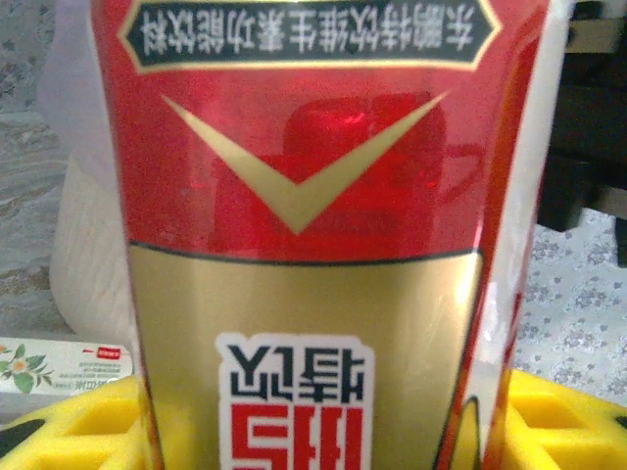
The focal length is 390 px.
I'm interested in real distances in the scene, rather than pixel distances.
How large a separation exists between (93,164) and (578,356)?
2.682 ft

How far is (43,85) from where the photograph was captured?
0.227 metres

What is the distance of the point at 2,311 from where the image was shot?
33.9 cm

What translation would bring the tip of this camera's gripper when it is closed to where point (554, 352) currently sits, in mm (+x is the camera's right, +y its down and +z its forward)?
(446, 185, 625)

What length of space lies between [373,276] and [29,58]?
57.2 cm

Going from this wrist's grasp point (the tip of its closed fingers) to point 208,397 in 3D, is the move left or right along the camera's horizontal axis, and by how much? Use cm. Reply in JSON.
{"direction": "left", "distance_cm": 1.7}

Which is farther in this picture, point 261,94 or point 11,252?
point 11,252

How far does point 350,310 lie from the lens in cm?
5.1

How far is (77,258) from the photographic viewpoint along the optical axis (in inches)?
12.04

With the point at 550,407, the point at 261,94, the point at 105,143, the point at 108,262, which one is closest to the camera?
the point at 261,94

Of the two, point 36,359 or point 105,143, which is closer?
point 105,143

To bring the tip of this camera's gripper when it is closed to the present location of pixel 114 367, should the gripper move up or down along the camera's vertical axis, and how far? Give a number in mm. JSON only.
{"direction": "down", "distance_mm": 72}

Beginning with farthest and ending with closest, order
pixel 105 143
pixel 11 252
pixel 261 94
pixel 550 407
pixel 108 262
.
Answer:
1. pixel 11 252
2. pixel 108 262
3. pixel 105 143
4. pixel 550 407
5. pixel 261 94

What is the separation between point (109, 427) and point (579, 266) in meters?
0.752

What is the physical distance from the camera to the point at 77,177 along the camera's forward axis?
0.869ft

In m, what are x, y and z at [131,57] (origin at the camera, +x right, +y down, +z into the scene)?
(-0.024, -0.023, 0.049)

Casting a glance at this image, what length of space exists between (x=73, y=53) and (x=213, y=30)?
0.682 ft

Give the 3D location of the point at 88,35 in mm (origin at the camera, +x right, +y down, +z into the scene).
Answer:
(-116, -101, 192)

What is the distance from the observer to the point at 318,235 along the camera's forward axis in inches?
1.95

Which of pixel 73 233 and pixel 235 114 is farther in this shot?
pixel 73 233

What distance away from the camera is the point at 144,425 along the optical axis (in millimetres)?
61

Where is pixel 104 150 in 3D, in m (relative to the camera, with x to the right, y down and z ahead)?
(-0.122, -0.049, 0.217)

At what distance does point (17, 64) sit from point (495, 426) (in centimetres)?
58.8

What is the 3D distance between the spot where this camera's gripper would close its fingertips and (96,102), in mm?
198

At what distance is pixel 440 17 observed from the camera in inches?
1.81

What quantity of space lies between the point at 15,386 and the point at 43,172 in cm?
27.5

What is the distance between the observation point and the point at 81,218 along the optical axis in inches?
10.98
